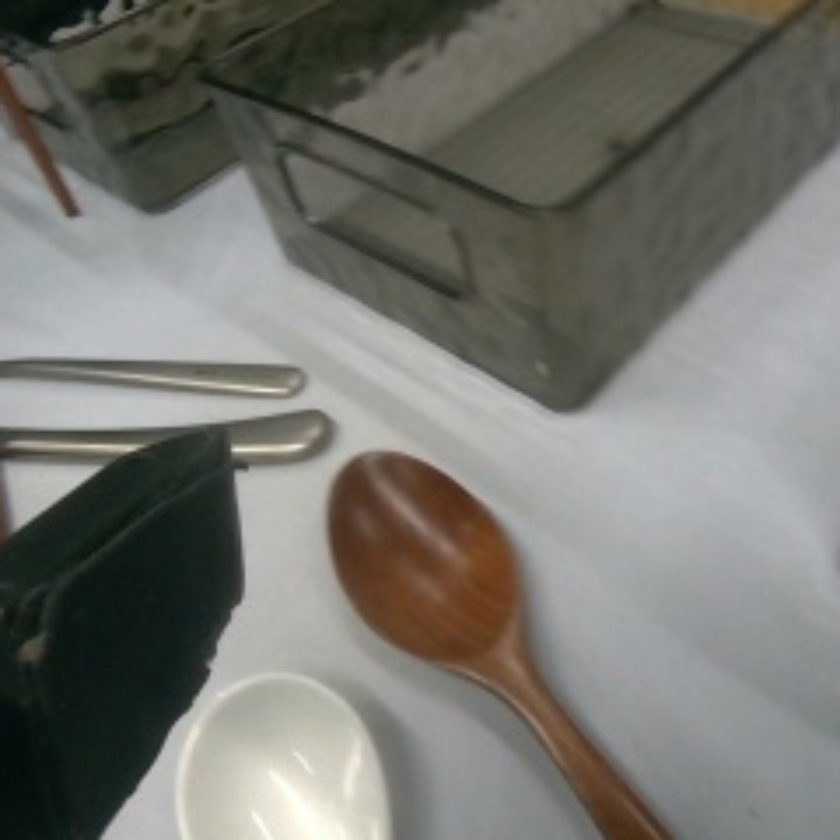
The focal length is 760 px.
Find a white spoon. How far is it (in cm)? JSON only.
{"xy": [281, 768], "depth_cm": 16.7}
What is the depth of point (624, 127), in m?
0.33
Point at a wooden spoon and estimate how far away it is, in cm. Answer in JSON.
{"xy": [425, 568], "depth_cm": 18.6}
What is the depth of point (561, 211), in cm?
17.7
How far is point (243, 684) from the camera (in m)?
0.17
